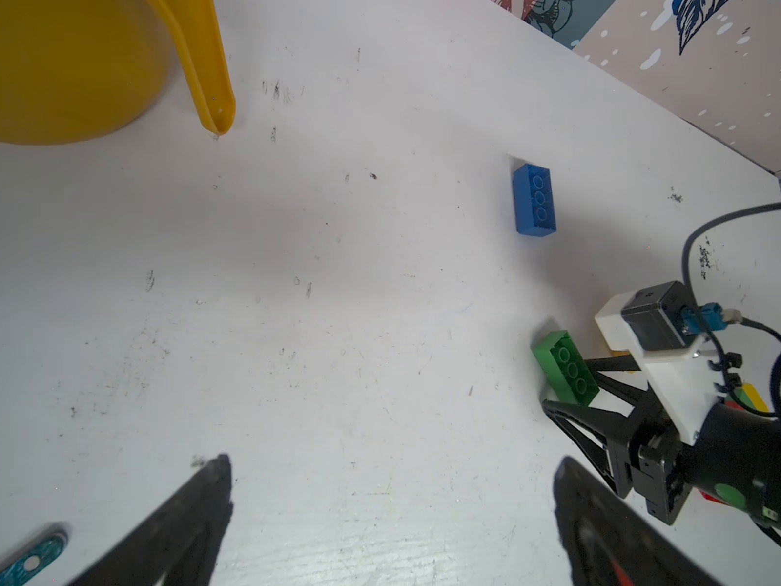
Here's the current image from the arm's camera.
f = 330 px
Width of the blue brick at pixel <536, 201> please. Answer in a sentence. The real-world width of the blue brick at pixel <536, 201> is close to 3.8 centimetres.
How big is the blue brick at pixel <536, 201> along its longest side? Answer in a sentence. From one end to the other, the blue brick at pixel <536, 201> is roughly 7.1 centimetres.
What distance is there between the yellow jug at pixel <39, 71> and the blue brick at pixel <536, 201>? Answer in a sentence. The distance separating the yellow jug at pixel <39, 71> and the blue brick at pixel <536, 201> is roughly 35.0 centimetres.
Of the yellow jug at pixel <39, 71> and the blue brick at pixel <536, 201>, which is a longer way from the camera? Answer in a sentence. Comparing the blue brick at pixel <536, 201> and the yellow jug at pixel <39, 71>, the more distant object is the blue brick.
